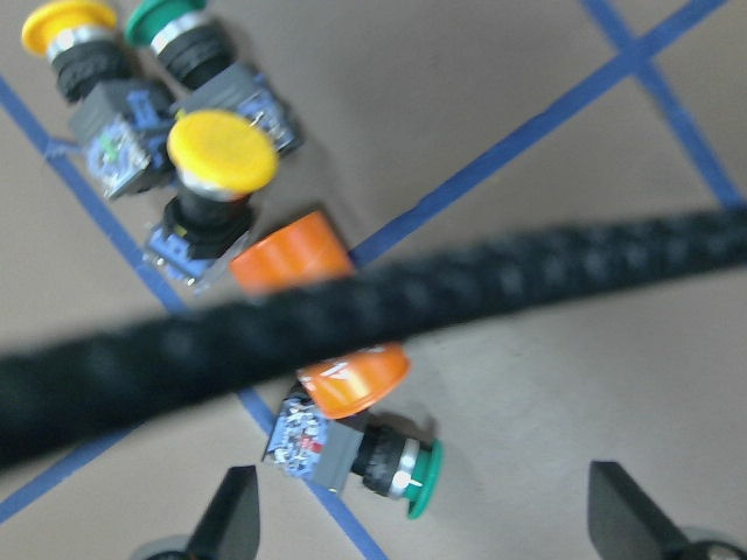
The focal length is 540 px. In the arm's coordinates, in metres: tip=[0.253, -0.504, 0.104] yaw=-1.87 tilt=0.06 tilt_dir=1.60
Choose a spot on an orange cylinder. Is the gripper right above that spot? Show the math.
Orange cylinder: pixel (305, 253)
Going straight down, the gripper lands at: (416, 369)
Error right in the picture ≈ -0.044 m
Error up in the picture ≈ 0.062 m
Picture right, in the arm's axes = (cos(yaw), sin(yaw)) = (cos(-1.87), sin(-1.87)) = (-0.295, -0.956)
Picture up, in the arm's axes = (-sin(yaw), cos(yaw)) = (0.956, -0.295)
Move = error right × picture right + error up × picture up = -0.044 × (-0.295, -0.956) + 0.062 × (0.956, -0.295) = (0.072, 0.024) m
Target = tip + move = (0.253, -0.504) + (0.072, 0.024) = (0.325, -0.480) m
Length of the move = √(0.072² + 0.024²) = 0.076 m
Lined up (within 0.02 m)? 0.076 ≥ 0.02, so no
